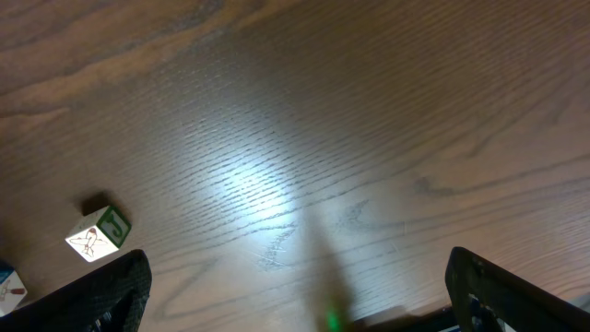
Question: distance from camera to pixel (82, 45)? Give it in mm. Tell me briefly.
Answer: Pixel (82, 45) appears at a camera distance of 205 mm.

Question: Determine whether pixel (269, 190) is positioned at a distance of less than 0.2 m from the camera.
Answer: No.

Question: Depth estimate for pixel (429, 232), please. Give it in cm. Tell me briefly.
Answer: Pixel (429, 232) has a depth from the camera of 31.0 cm.

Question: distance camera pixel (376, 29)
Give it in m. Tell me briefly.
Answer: Measured from the camera, pixel (376, 29) is 0.219 m away.

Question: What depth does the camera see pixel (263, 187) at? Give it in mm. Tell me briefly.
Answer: In this image, the depth of pixel (263, 187) is roughly 269 mm.

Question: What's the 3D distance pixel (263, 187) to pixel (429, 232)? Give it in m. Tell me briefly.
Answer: distance from pixel (263, 187) to pixel (429, 232) is roughly 0.181 m

